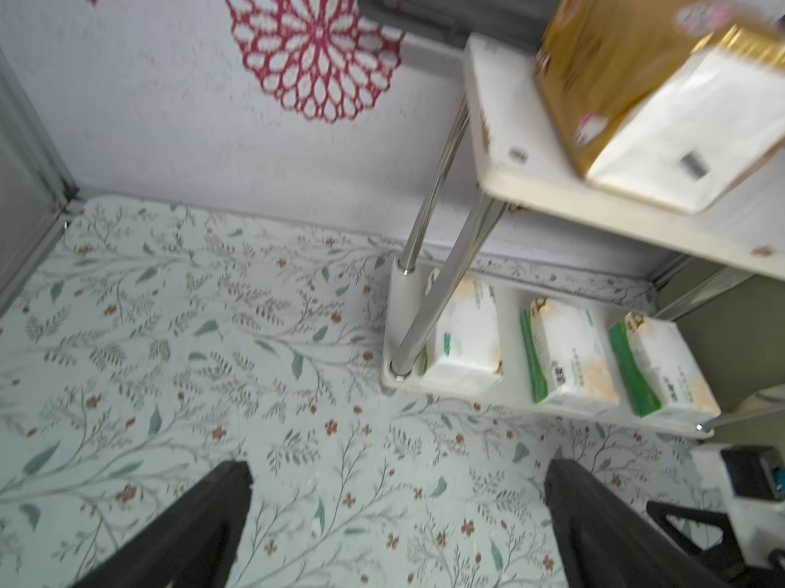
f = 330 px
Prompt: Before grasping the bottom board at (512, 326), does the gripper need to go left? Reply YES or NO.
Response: NO.

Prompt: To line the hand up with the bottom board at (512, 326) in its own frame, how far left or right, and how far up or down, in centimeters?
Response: 15.9 right / 18.0 down

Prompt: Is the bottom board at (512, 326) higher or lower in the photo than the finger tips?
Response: Higher.

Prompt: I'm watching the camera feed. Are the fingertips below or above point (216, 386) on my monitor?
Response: Below.

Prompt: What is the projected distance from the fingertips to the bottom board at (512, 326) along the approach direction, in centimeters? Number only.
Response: 35.7

